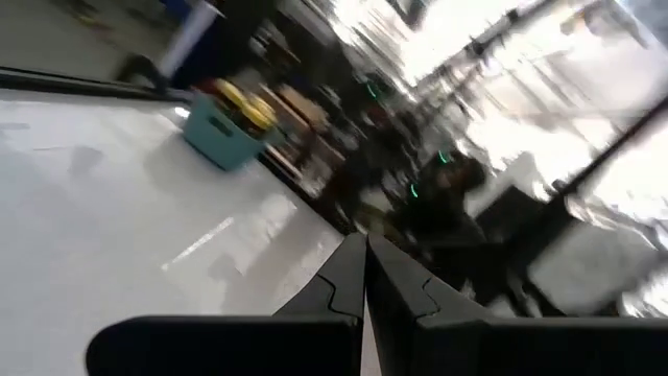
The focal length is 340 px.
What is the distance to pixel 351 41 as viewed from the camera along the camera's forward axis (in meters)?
3.59

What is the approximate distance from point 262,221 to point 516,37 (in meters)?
3.68

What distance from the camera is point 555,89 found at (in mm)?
3339

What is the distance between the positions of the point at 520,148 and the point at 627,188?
1.00 metres

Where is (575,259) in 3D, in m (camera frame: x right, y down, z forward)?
(1.765, 0.503, 2.467)

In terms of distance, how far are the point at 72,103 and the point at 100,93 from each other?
0.214 feet

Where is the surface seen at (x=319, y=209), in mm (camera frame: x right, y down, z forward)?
(-37, 41, 770)

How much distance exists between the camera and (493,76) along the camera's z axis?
11.224ft

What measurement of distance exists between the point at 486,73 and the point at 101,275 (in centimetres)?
381.2

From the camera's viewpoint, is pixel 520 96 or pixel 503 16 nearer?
pixel 503 16

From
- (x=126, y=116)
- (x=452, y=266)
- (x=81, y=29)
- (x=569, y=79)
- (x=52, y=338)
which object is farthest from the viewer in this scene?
(x=569, y=79)

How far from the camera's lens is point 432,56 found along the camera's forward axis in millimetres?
3485

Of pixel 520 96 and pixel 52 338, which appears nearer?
pixel 52 338

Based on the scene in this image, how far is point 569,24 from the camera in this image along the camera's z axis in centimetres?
278.9

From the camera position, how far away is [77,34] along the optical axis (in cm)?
273.1

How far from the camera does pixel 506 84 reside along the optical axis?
3.42 meters

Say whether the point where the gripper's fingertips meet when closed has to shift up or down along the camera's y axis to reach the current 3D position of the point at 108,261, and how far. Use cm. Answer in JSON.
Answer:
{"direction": "down", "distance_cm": 3.9}

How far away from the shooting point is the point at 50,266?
24.1 cm

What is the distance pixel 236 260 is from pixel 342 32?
363.7 centimetres

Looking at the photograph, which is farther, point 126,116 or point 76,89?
point 126,116

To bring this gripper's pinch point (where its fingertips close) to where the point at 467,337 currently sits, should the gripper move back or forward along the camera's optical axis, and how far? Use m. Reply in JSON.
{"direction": "back", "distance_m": 0.067}

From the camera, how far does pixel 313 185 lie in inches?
32.38

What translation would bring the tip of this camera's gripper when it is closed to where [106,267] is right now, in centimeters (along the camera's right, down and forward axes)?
(-19.7, 4.3, 16.3)

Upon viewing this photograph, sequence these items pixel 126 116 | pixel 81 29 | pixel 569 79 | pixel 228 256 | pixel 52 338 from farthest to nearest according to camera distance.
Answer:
pixel 569 79
pixel 81 29
pixel 126 116
pixel 228 256
pixel 52 338

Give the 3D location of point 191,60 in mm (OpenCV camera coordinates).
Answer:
(-1211, -1097, 2813)

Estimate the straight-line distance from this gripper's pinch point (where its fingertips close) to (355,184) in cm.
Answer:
65.9

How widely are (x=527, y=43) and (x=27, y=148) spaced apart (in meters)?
3.92
